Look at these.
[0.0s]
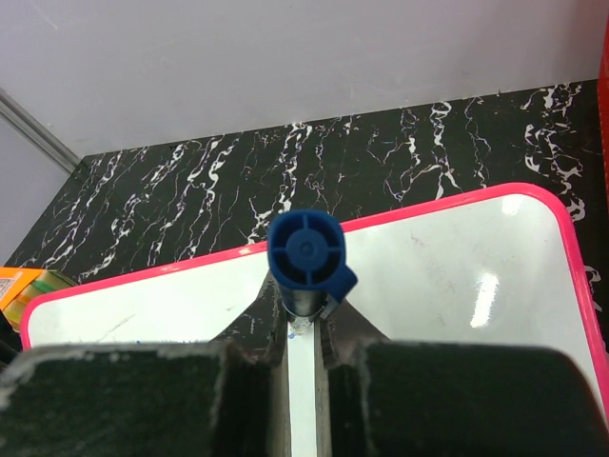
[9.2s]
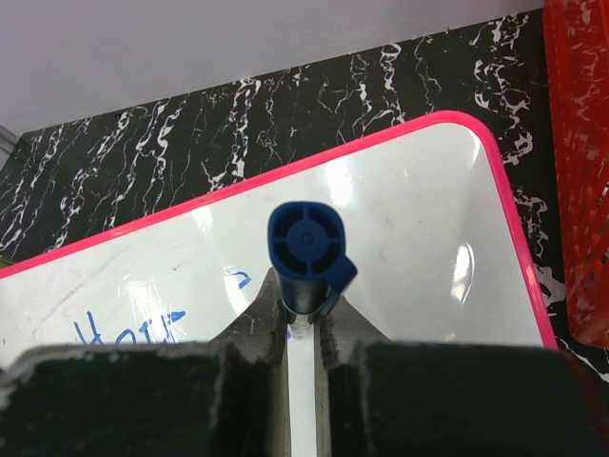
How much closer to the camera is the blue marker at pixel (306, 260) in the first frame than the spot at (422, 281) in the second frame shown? 0.138m
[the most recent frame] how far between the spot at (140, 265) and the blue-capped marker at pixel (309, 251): 0.201m
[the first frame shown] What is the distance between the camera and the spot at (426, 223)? 0.207m
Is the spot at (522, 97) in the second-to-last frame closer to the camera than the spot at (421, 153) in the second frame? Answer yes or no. No
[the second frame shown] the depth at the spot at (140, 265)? 0.232m
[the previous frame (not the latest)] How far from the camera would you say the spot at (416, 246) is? 0.208m
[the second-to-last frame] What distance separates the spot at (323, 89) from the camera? 0.549m
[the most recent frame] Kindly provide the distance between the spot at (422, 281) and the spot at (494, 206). 0.053m
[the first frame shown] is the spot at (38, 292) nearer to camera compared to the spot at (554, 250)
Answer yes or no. No
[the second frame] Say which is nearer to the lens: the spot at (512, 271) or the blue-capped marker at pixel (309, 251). The blue-capped marker at pixel (309, 251)
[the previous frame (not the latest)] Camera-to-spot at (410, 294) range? 0.208m
